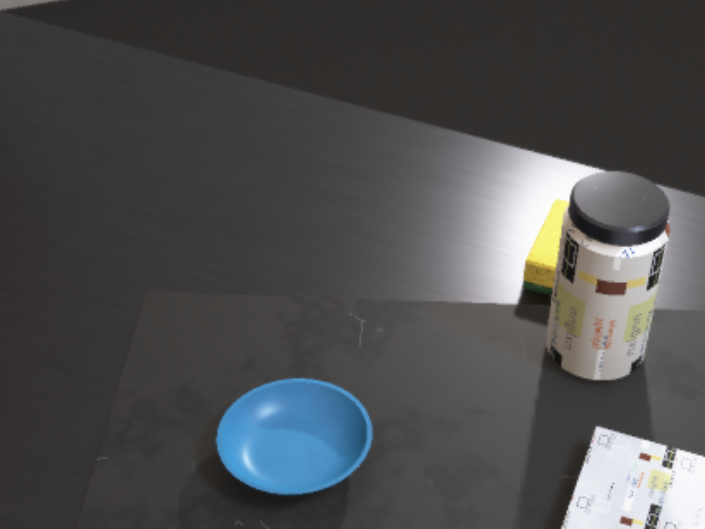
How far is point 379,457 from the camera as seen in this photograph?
765mm

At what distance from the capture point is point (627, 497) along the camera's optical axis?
71.2 centimetres

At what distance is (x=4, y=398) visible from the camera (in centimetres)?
81.2

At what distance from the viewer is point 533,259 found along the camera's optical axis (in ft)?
2.873

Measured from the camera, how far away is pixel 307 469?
2.472ft

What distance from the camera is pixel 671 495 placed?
2.336ft

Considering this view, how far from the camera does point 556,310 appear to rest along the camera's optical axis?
2.620ft

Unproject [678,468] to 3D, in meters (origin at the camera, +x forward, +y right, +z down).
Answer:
(0.728, 0.201, 0.126)

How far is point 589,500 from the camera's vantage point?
71.0 cm

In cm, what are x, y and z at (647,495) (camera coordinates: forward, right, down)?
(71.2, 17.7, 13.9)

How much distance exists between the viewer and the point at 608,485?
2.359ft
